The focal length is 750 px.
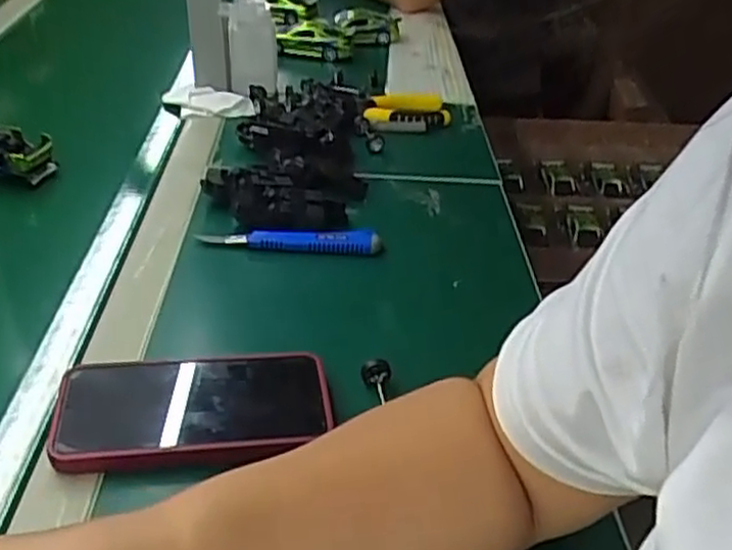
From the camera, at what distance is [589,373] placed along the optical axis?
0.303m

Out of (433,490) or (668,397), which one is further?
(433,490)

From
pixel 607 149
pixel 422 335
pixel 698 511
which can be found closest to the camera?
pixel 698 511

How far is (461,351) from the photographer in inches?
23.33

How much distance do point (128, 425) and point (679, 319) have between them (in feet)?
1.046

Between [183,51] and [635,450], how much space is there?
77.5cm

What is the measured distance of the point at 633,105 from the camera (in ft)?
5.705

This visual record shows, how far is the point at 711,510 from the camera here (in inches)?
9.70

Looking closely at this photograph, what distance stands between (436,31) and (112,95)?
475 mm

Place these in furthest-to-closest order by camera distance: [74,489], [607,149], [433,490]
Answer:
[607,149]
[74,489]
[433,490]

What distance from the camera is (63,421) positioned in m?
0.438

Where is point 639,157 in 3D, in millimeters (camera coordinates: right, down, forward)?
(455, -194, 1252)

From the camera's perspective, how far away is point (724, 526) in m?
0.243

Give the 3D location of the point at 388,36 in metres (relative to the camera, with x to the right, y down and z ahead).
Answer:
(0.031, -0.335, 1.050)

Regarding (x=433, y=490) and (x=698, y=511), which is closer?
(x=698, y=511)

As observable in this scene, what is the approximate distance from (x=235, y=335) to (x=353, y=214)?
169mm

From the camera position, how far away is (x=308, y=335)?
582 mm

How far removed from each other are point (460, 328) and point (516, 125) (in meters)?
0.817

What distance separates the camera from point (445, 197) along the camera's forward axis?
0.721m

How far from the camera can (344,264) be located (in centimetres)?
62.2

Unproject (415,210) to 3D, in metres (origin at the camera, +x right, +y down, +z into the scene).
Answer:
(0.046, -0.061, 0.701)

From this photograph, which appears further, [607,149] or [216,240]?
[607,149]

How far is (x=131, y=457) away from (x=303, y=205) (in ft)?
0.954
